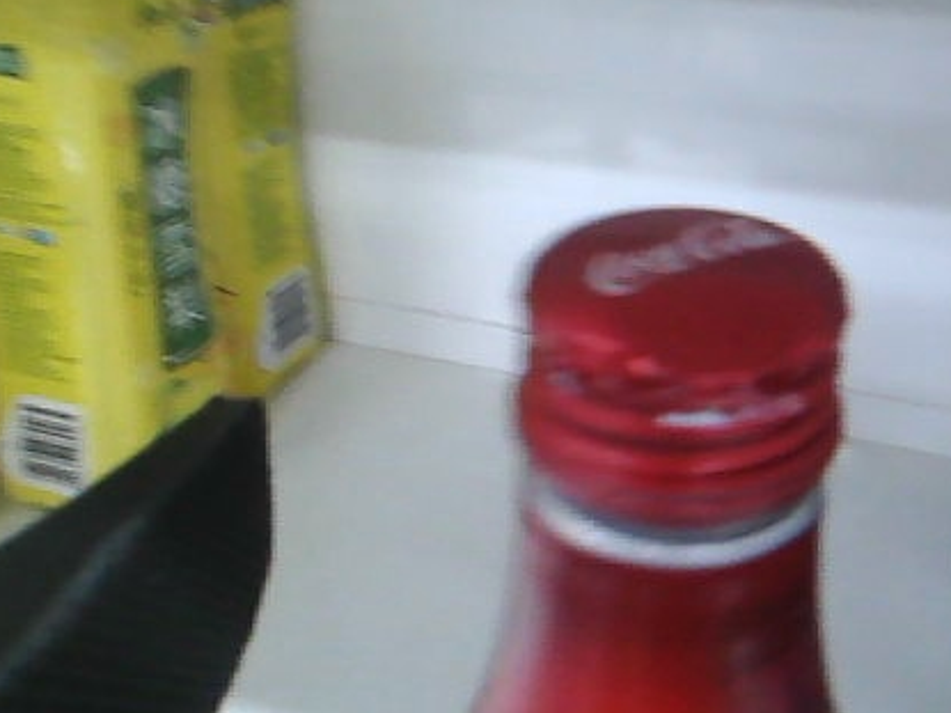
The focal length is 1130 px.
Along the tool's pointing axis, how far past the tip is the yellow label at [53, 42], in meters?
0.199 meters
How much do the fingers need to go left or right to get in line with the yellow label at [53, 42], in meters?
0.154 meters left
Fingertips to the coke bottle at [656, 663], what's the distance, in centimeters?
2.1 centimeters
